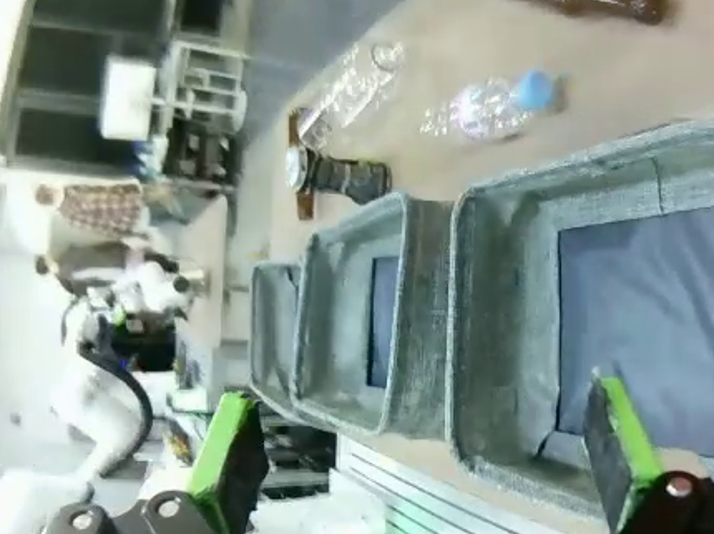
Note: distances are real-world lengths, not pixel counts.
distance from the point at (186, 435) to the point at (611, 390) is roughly 251.8 centimetres
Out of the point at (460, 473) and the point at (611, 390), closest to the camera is the point at (611, 390).
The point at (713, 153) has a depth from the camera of 30.8 centimetres.
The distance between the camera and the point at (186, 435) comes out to 241.9 centimetres.
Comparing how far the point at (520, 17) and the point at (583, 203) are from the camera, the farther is the point at (520, 17).
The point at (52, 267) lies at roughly 478.6 centimetres from the camera.
